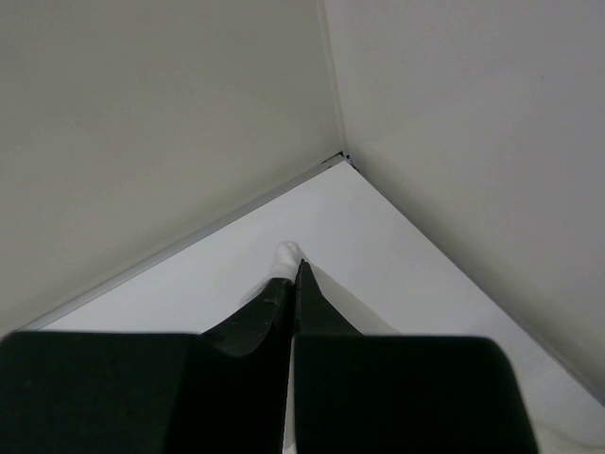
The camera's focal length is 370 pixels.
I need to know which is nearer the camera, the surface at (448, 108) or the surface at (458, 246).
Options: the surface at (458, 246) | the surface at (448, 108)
the surface at (448, 108)
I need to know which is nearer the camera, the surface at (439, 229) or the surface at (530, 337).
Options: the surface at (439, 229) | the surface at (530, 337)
the surface at (530, 337)
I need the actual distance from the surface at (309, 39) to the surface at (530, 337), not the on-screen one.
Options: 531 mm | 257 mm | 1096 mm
531 mm
